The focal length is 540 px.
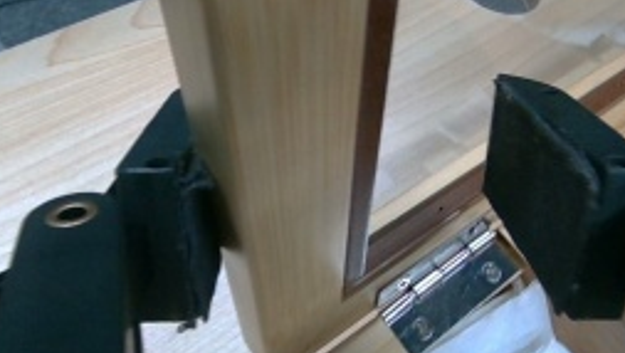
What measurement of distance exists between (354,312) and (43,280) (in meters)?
0.071

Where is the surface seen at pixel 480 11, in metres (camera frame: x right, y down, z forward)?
(0.093, -0.091, 0.286)

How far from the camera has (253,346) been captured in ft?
0.385

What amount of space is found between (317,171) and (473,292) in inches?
2.72

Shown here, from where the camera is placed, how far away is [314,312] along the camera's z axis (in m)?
0.110

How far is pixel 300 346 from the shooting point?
11.6 cm

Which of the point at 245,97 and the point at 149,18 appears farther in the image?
the point at 149,18

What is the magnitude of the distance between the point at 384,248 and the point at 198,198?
5.0cm

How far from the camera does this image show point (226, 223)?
0.085 metres

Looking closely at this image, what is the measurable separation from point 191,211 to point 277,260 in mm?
17

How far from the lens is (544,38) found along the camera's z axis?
28.1 centimetres

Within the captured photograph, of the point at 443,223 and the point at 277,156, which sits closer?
the point at 277,156

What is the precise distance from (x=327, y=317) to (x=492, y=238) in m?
0.049

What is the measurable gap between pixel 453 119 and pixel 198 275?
18.5 cm

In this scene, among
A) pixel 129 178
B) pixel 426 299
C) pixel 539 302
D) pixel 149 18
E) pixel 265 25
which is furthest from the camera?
pixel 149 18

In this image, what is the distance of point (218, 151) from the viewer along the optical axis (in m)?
0.073

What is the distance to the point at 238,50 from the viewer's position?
60mm

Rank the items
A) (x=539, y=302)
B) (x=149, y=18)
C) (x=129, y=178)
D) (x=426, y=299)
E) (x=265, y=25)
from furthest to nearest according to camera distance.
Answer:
(x=149, y=18) > (x=539, y=302) > (x=426, y=299) > (x=129, y=178) > (x=265, y=25)

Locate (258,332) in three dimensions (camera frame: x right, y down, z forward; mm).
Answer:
(-10, 29, 103)

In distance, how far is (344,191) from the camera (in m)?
0.086

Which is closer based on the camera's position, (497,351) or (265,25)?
(265,25)

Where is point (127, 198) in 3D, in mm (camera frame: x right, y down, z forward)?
(-27, 3, 80)

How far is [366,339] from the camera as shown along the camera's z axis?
4.74 inches
